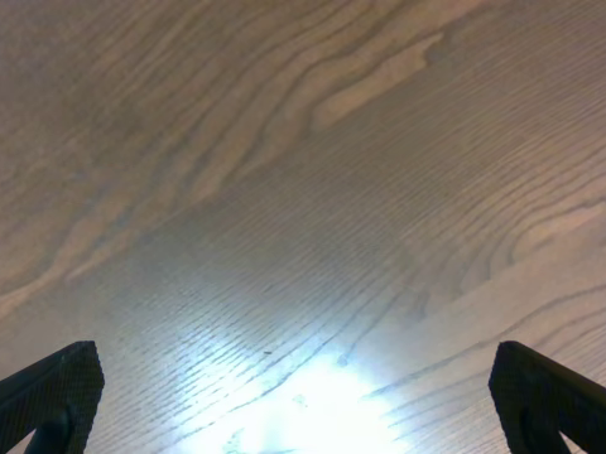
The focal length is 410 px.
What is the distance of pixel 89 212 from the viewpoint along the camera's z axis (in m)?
0.306

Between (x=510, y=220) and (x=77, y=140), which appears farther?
(x=510, y=220)

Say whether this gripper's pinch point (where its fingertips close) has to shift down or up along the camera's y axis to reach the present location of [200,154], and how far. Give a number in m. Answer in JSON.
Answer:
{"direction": "up", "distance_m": 0.089}

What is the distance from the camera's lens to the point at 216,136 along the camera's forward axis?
30.7 centimetres

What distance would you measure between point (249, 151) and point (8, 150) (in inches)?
6.94

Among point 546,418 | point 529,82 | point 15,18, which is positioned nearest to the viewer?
point 546,418

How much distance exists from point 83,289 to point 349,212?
0.217m

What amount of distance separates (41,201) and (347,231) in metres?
0.235

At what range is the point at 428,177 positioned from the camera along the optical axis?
0.331m

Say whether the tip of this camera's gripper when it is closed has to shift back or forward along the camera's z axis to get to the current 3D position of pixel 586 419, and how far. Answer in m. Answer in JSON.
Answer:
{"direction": "back", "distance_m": 0.028}

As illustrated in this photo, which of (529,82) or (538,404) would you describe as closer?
(538,404)

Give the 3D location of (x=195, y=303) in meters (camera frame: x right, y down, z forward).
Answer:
(-0.086, 0.061, 0.326)

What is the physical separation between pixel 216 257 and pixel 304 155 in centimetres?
10.6

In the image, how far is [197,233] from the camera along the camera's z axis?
318 millimetres

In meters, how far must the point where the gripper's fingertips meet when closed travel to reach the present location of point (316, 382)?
0.272

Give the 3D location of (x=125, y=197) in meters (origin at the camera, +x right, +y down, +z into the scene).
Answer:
(-0.135, -0.023, 0.307)

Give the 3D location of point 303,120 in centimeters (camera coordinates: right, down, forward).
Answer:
(0.0, -8.1, 31.3)

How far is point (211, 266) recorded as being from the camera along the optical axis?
323 mm

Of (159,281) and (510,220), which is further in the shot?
(510,220)

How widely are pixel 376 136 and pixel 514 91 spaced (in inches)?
4.61

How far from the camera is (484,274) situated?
34.9cm

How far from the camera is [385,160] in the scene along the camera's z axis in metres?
0.325

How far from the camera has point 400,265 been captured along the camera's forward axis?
1.116 ft

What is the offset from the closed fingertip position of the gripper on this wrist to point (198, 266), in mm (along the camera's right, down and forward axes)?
(-80, -3, 227)

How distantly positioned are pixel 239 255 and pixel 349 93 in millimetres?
151

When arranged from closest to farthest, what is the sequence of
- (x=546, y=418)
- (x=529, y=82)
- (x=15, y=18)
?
(x=546, y=418) < (x=15, y=18) < (x=529, y=82)

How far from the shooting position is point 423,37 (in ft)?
1.026
